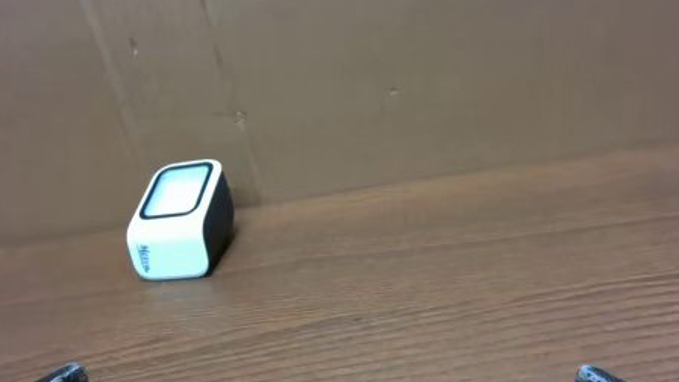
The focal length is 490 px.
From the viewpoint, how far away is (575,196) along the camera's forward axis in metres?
0.515

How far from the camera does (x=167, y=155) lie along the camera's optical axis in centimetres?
64.3

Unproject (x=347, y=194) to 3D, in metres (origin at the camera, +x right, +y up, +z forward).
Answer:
(0.010, -0.005, 0.630)

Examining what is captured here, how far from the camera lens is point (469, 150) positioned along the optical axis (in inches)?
24.09

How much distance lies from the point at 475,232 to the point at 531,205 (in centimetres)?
7.7

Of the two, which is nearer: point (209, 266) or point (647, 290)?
point (647, 290)

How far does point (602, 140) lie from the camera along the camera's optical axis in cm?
59.6

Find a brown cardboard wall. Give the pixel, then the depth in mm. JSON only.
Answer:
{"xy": [452, 47], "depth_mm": 565}

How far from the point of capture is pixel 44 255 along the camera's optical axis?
0.642 m

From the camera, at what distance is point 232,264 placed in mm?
522

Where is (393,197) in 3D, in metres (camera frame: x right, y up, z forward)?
(0.064, -0.009, 0.595)

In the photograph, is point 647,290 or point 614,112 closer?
point 647,290

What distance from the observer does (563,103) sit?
0.581 metres

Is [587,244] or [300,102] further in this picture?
[300,102]

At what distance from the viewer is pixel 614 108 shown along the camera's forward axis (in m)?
0.580

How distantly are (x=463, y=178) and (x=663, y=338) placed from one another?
31.2 centimetres

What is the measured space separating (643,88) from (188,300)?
549 mm

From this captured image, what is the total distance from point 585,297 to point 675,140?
33.3 cm
